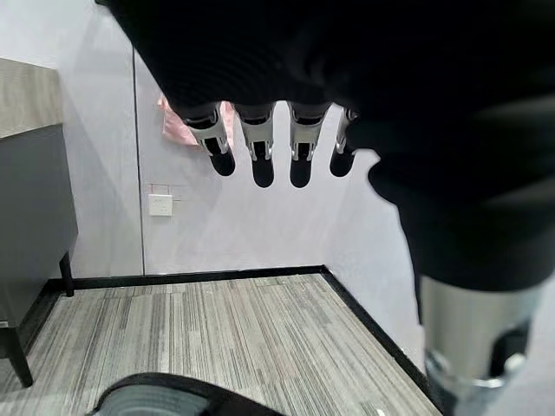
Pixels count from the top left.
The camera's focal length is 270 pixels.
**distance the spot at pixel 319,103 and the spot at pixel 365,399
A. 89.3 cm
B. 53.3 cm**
A.

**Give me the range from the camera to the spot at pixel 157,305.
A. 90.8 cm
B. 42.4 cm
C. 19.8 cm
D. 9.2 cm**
A.

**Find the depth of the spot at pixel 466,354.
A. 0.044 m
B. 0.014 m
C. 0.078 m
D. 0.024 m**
C.

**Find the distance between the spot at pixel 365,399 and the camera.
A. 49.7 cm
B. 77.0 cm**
B.

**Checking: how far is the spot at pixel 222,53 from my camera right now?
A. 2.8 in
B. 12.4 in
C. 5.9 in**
A.

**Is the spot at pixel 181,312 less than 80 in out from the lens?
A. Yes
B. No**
A.

